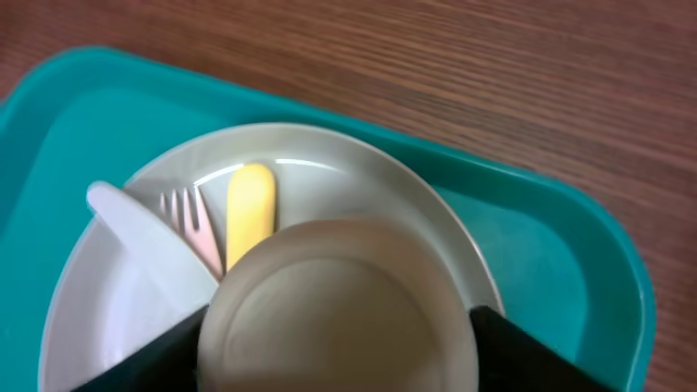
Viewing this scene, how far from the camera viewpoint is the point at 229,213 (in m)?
0.15

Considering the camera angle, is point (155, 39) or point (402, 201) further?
point (155, 39)

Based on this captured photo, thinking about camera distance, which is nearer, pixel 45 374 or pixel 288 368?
pixel 288 368

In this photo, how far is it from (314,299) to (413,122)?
0.12 m

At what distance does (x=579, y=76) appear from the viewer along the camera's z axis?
156 millimetres

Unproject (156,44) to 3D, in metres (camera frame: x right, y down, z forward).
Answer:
(-0.103, -0.082, 0.191)

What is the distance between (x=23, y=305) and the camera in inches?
6.87

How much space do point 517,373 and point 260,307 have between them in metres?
0.05

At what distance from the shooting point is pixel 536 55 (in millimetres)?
161

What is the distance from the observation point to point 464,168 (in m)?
0.14

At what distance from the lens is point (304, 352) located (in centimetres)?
6.8

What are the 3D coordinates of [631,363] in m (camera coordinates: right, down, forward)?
(0.099, 0.058, 0.121)

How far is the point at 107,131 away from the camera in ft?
0.60

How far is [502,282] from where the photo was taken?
5.74 inches

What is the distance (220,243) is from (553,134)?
0.15 meters

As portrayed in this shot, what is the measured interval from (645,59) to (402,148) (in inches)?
4.54

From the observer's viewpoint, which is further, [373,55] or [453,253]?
[373,55]

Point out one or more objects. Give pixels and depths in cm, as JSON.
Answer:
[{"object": "cup", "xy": [339, 317], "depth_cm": 6.9}, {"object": "spoon", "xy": [252, 207], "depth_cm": 14.7}, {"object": "plate", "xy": [359, 185], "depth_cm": 15.2}]
